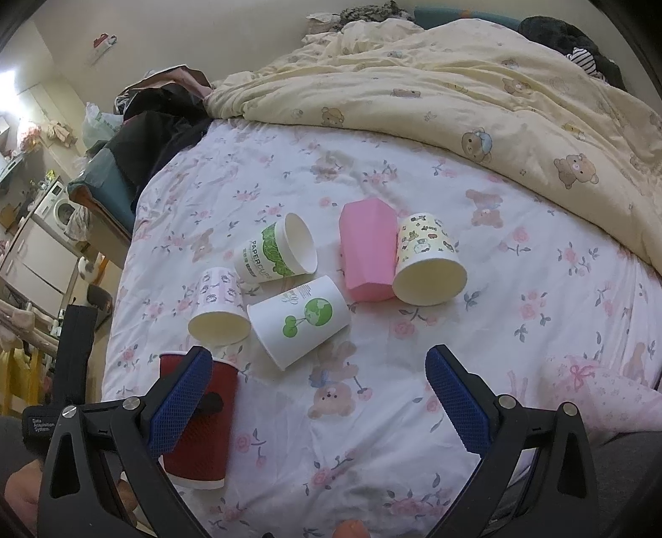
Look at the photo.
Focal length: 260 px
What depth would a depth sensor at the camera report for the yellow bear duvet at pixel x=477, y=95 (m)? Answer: 0.35 meters
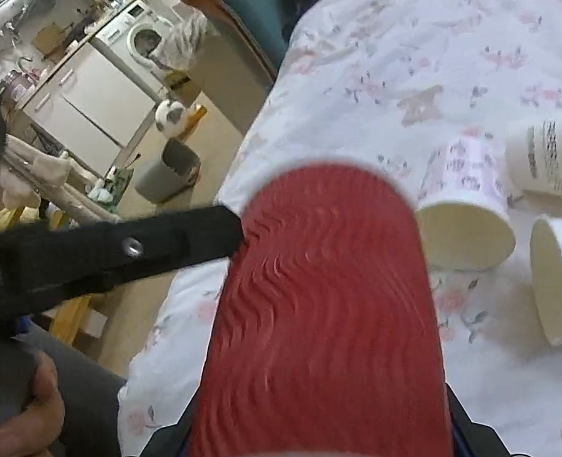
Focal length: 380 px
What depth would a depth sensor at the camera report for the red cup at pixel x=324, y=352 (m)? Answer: 0.07 meters
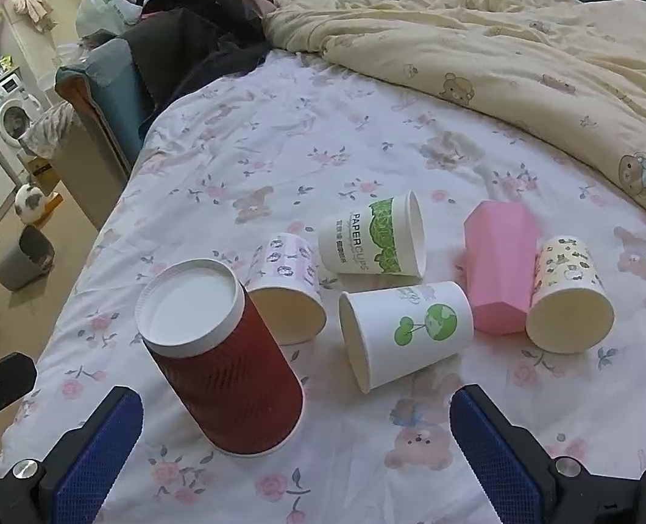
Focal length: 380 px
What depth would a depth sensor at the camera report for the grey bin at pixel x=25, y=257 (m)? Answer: 1.14 meters
